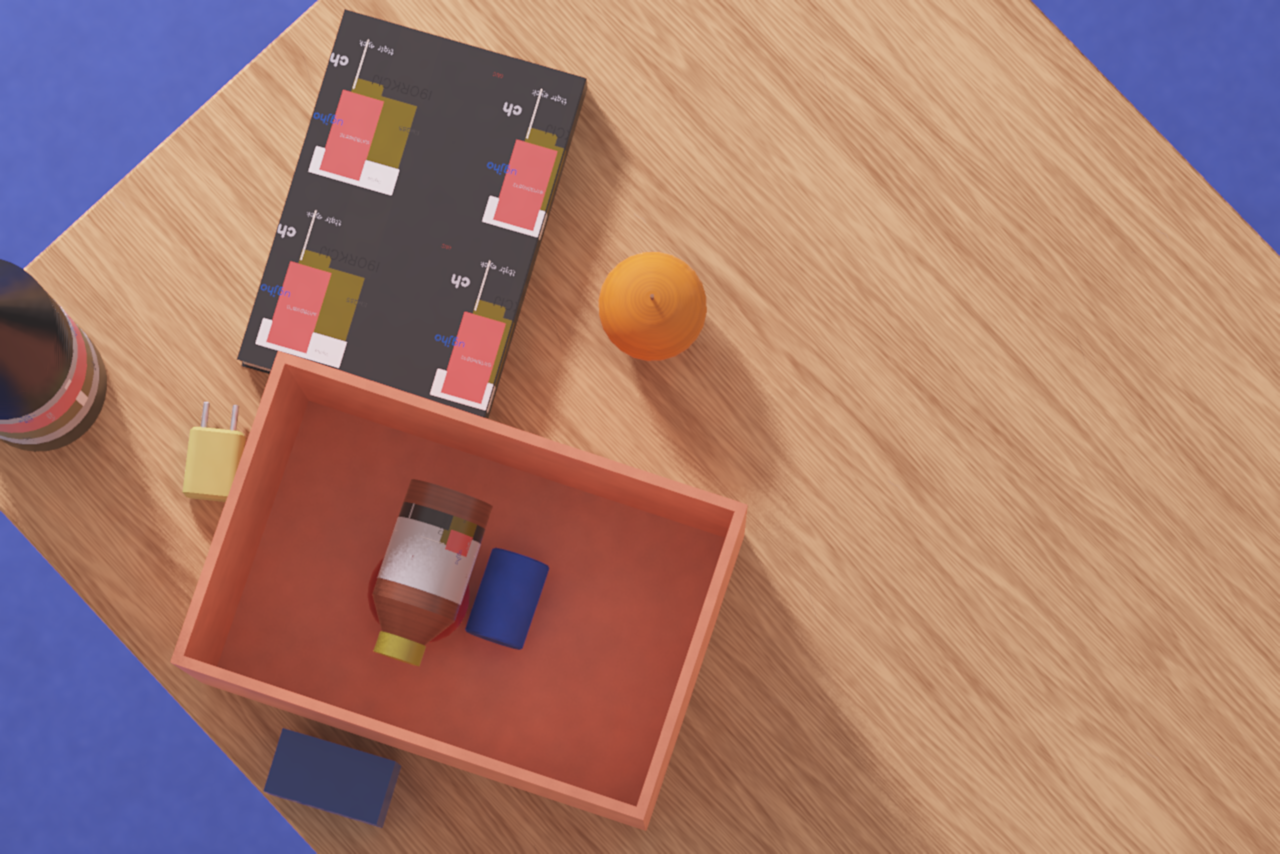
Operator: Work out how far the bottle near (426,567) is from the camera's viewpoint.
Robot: 2.68m.
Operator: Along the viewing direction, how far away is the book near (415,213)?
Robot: 2.80m.
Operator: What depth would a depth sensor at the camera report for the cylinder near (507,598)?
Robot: 2.75m.
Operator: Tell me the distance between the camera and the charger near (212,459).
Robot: 2.79m.
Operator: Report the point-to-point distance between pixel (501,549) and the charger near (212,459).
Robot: 0.20m.
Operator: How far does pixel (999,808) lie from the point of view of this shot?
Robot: 2.78m.
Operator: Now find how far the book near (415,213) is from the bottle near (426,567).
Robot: 0.25m.
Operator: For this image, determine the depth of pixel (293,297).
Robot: 2.79m.
